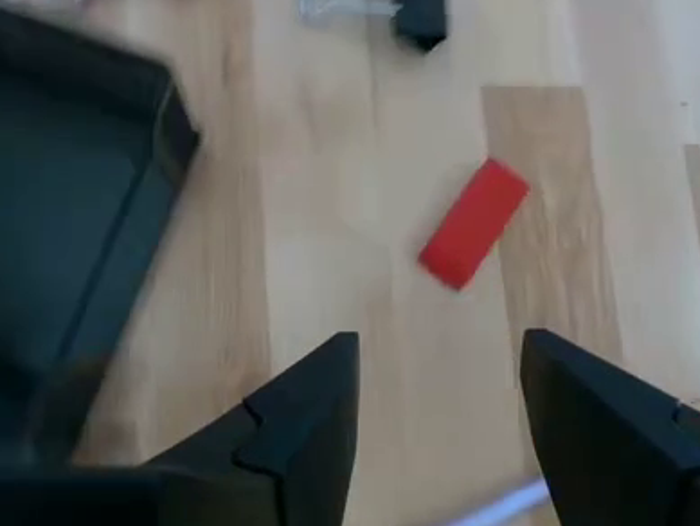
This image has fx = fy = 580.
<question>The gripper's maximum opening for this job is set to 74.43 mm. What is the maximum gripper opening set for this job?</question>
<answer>74.43 mm</answer>
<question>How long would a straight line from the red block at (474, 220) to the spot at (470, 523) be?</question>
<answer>4.2 inches</answer>
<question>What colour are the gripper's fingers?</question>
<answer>Black</answer>
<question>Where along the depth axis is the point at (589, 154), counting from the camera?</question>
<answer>9.1 inches</answer>
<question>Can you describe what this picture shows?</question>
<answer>A dark gripper is over a light wooden surface with a red block, part of a dark tray on the left, and a few partly visible objects at the edges.</answer>
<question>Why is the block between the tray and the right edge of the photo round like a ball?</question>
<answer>It isn't round; the block is rectangular.</answer>
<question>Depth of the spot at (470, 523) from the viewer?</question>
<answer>7.7 inches</answer>
